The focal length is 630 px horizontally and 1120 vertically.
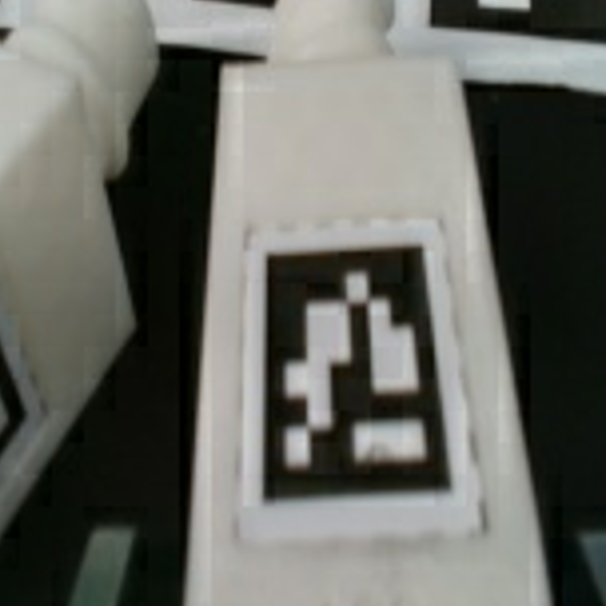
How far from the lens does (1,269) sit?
0.096 metres

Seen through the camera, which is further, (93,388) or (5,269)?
(93,388)

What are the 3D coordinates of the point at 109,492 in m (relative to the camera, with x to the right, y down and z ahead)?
(-0.034, 0.019, 0.112)

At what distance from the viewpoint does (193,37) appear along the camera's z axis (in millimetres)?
157

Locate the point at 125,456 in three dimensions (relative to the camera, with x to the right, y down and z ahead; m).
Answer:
(-0.032, 0.015, 0.114)

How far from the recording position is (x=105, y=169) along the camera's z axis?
122 mm

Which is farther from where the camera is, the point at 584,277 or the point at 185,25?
the point at 185,25

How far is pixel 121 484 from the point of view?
11.2 centimetres

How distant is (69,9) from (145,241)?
30 millimetres

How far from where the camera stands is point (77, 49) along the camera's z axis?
0.113m

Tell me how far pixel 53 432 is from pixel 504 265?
87mm

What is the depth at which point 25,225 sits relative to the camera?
98 millimetres

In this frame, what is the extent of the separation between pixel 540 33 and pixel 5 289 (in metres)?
0.121

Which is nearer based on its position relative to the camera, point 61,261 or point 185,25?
point 61,261

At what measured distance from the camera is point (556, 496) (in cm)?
10.7

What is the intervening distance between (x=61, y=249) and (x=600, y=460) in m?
0.093

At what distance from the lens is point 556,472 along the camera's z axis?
0.108 meters

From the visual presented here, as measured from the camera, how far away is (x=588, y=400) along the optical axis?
113 mm

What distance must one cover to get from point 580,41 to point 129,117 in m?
0.104

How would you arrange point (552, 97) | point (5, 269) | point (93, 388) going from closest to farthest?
point (5, 269)
point (93, 388)
point (552, 97)

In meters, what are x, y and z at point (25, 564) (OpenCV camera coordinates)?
(-0.046, 0.024, 0.108)

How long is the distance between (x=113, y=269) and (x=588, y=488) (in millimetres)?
85

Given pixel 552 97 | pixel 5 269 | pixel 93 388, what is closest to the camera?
pixel 5 269
